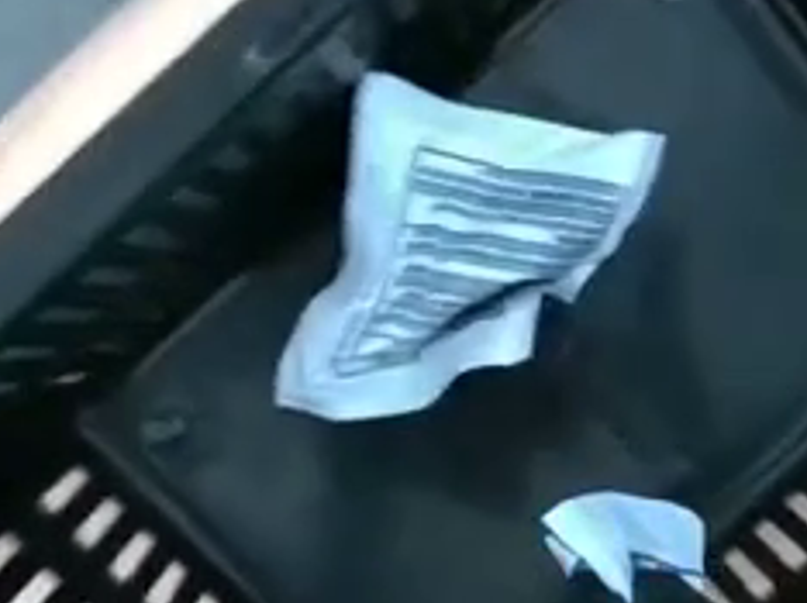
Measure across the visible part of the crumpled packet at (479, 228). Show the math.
Real size: about 4.4 cm
Edges: (428, 406), (512, 114)
Apparent size = sqrt((512 - 428)^2 + (406 - 114)^2) = 304 px
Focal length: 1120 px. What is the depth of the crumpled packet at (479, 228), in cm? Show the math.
Depth = focal length * real size / apparent size = 1120 * 4.4 / 304 = 16.2 cm
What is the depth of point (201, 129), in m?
0.12
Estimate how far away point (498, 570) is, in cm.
18.1
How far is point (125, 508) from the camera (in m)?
0.17
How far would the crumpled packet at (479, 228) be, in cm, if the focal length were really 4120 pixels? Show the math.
Depth = focal length * real size / apparent size = 4120 * 4.4 / 304 = 59.6 cm
